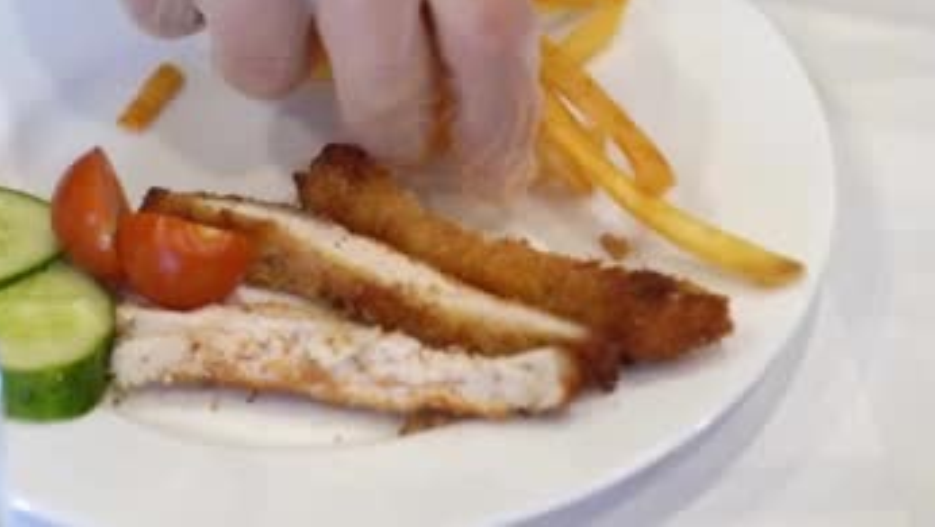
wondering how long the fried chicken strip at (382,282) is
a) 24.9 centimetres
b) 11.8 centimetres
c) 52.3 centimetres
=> b)
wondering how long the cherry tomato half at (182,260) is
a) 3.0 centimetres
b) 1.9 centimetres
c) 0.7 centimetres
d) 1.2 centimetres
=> a)
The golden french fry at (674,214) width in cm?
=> 0.7 centimetres
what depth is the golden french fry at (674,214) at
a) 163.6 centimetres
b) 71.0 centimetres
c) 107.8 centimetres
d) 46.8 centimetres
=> b)
